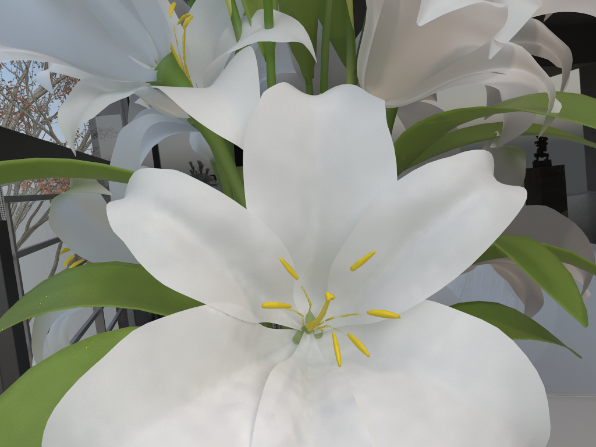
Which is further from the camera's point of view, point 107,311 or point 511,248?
point 107,311

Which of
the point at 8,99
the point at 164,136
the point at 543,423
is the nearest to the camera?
the point at 543,423

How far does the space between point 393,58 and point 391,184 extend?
0.07m

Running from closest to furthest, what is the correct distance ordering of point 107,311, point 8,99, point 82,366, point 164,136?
point 82,366
point 164,136
point 107,311
point 8,99

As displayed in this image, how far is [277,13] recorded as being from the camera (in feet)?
1.00

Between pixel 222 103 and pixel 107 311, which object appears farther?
pixel 107 311

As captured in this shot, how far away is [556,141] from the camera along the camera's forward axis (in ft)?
13.6

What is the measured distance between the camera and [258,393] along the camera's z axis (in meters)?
0.22

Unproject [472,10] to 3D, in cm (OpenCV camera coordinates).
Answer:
(7, -9, 22)

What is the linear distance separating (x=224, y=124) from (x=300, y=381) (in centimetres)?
13

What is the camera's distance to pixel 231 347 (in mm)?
227

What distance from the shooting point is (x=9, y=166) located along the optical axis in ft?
0.90

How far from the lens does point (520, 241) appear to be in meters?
0.30

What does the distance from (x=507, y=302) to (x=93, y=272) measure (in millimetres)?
2206

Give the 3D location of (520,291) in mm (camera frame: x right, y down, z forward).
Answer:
(204, 67, 473)

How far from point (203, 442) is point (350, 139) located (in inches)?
5.6

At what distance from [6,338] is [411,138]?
2.97 feet

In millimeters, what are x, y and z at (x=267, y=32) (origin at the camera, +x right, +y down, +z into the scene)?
(-17, -105, 291)

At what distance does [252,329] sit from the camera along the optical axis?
0.25 meters

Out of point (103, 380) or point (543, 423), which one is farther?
point (543, 423)

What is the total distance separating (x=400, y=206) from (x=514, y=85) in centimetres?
14

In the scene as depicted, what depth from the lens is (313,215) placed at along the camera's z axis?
25 centimetres

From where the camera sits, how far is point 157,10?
28 centimetres
